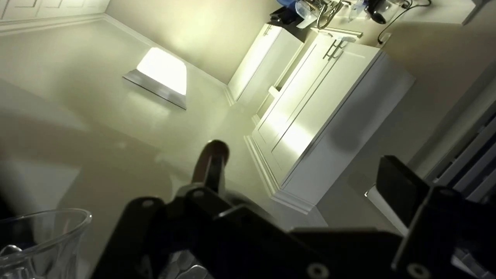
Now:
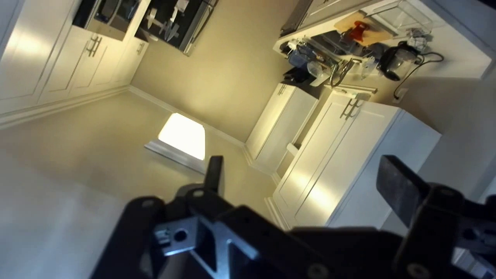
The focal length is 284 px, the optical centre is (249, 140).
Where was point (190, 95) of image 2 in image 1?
[171, 30]
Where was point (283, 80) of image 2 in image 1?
[269, 21]
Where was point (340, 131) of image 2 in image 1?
[321, 73]
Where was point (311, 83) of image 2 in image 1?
[298, 25]
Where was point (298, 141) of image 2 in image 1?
[280, 84]
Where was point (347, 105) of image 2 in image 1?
[331, 46]
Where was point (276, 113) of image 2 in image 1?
[260, 55]
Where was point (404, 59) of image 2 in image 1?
[392, 2]
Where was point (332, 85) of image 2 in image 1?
[319, 28]
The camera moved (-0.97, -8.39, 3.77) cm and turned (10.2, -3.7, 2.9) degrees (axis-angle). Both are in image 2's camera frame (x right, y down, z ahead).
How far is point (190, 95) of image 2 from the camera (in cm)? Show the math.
Match in image 1: (171, 30)
Lens distortion: small
With the camera's turn undone = (171, 30) rotated by (-10.2, 3.7, -2.9) degrees = (190, 89)
Shift in y = 89 - 95 = -6 px, too small to triangulate
Estimated depth ≈ 380.5 cm
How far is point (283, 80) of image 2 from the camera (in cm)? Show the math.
Match in image 1: (269, 21)
Lens distortion: small
With the camera's turn undone = (269, 21) rotated by (-10.2, 3.7, -2.9) degrees = (281, 75)
Shift in y = 75 - 80 = -5 px, too small to triangulate
Estimated depth ≈ 382.8 cm
